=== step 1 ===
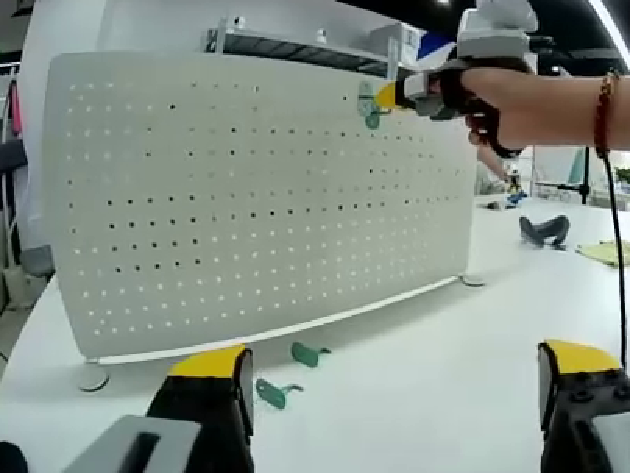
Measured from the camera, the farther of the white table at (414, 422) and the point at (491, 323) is the point at (491, 323).
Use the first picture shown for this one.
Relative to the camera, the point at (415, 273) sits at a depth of 0.580 meters.
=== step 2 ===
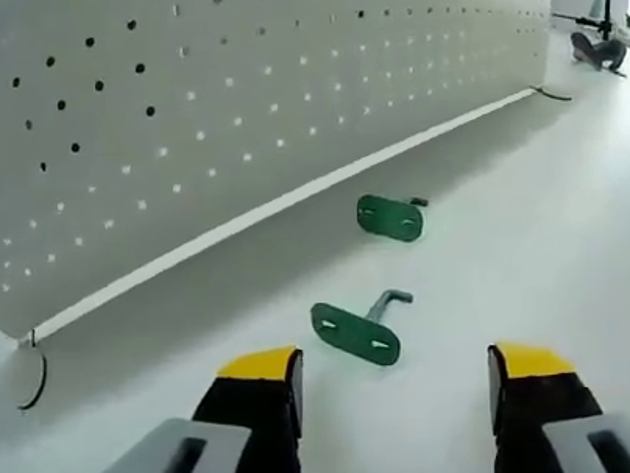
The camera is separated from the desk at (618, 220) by 0.163 meters.
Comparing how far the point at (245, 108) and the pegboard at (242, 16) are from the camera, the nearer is the pegboard at (242, 16).
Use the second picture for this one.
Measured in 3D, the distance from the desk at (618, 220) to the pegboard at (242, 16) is 0.291 meters.
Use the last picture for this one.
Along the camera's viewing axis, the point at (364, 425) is 0.121 meters out.
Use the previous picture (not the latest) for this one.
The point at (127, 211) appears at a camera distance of 0.339 meters.
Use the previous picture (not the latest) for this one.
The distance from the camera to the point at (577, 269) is 0.614 meters.
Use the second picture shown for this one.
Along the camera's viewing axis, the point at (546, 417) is 0.057 meters out.
